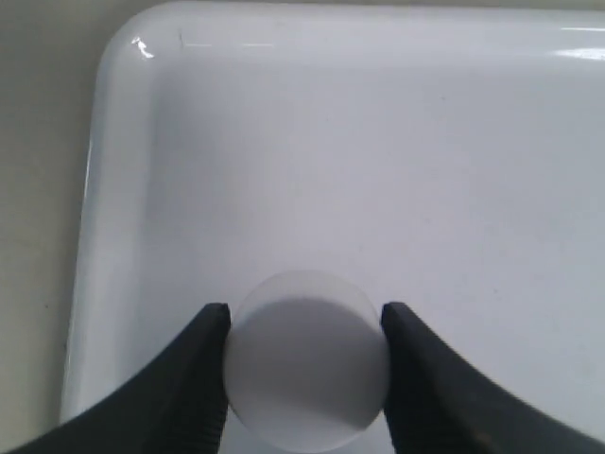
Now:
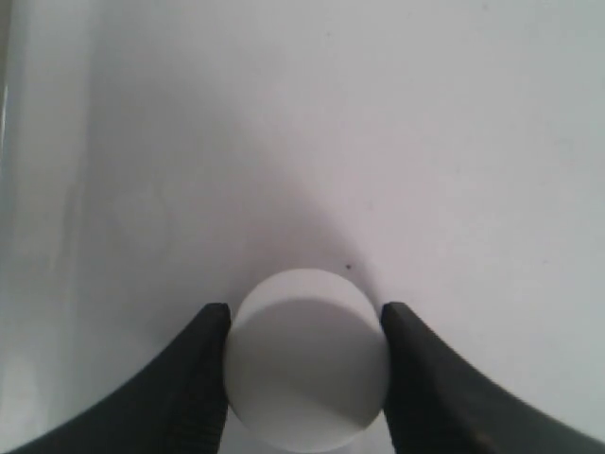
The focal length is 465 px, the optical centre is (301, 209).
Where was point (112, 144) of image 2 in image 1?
[166, 204]
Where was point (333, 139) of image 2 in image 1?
[332, 198]
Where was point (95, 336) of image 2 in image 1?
[152, 351]
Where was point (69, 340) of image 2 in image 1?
[132, 355]
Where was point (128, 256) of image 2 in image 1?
[178, 289]
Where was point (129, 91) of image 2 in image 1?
[180, 164]
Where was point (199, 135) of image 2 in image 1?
[232, 196]
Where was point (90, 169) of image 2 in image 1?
[150, 223]
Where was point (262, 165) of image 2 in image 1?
[279, 218]
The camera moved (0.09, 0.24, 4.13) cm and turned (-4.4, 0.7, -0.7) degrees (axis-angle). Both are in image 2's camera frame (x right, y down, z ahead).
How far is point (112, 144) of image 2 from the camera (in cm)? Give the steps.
In image 1: (166, 204)
Lens distortion: small
With the camera's turn undone = (166, 204) rotated by (4.4, -0.7, 0.7) degrees = (160, 166)
Disparity in x = 160 - 112 = 48 px
Pixels from centre = 160 - 301 = -141 px
Depth = (focal length · move right - pixels from centre · move ahead) / disparity = (465 · 0.09 - (-141) · 4.13) / 48 = (41.85 - (-582.33)) / 48 = 624.18 / 48 = 13.0 cm
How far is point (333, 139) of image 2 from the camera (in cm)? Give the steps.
In image 1: (332, 198)
Lens distortion: small
With the camera's turn undone = (332, 198) rotated by (4.4, -0.7, 0.7) degrees = (327, 163)
Disparity in y = 163 - 139 = 24 px
Pixels from centre = 163 - 209 = -46 px
Depth = (focal length · move down - pixels from centre · move ahead) / disparity = (465 · 0.24 - (-46) · 4.13) / 24 = (111.6 - (-189.98)) / 24 = 301.58 / 24 = 12.6 cm
